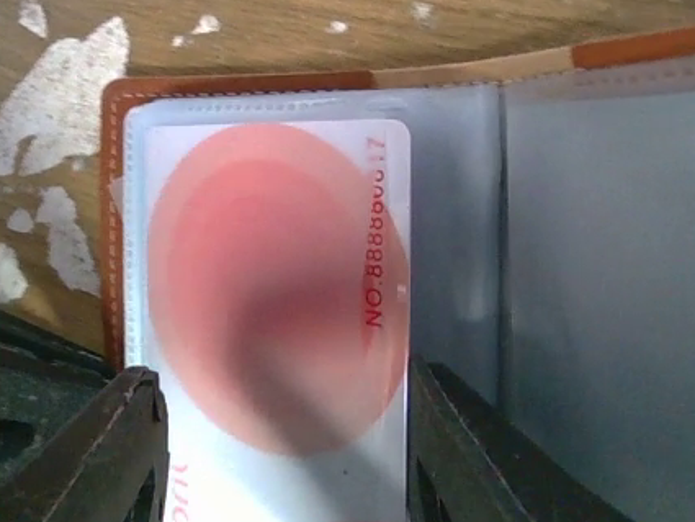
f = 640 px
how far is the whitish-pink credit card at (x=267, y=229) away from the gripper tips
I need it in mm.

27 mm.

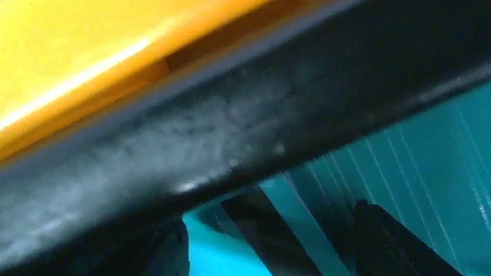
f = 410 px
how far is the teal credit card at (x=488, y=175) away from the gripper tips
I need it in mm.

52 mm.

